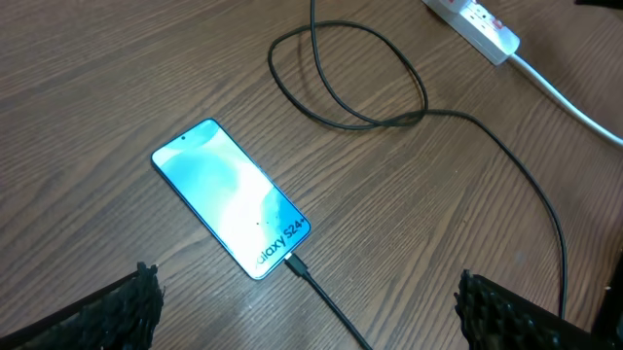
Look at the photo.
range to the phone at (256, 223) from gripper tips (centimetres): 21.1
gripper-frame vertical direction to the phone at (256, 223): down
